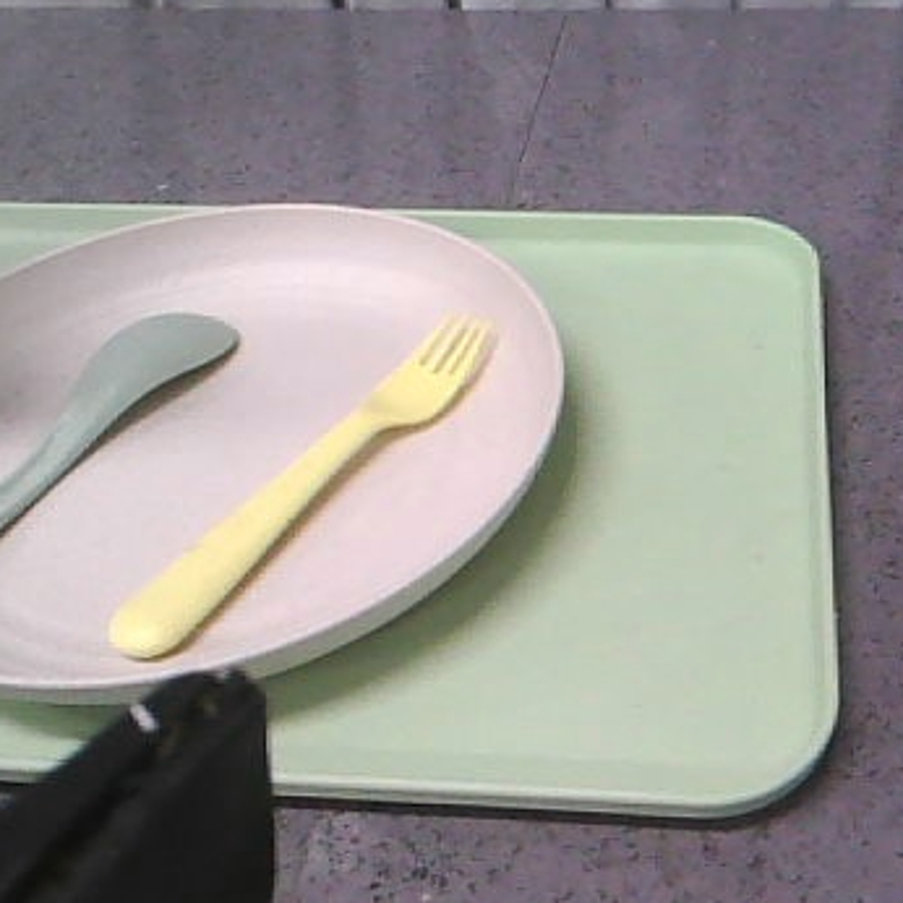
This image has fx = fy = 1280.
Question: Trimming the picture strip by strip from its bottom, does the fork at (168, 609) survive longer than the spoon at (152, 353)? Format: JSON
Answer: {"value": "no"}

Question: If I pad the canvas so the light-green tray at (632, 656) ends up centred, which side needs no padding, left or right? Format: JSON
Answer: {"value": "left"}

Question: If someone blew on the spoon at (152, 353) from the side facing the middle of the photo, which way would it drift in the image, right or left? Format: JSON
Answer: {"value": "left"}

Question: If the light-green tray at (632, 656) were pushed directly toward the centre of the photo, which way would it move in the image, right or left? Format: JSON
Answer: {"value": "left"}

